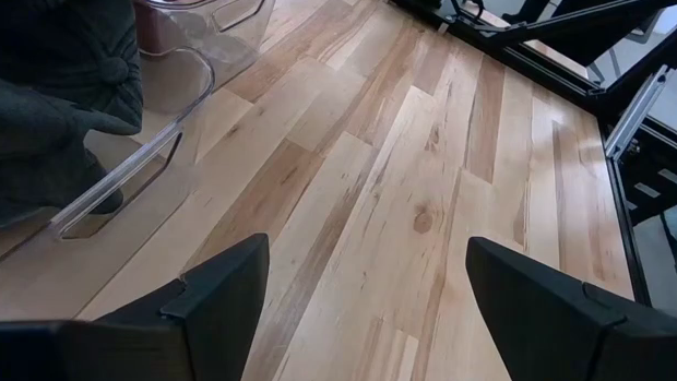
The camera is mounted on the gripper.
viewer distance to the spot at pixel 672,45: 47.9 centimeters
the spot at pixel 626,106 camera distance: 56.7 centimeters
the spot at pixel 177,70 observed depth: 27.0 centimeters
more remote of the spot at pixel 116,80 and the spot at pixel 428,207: the spot at pixel 428,207
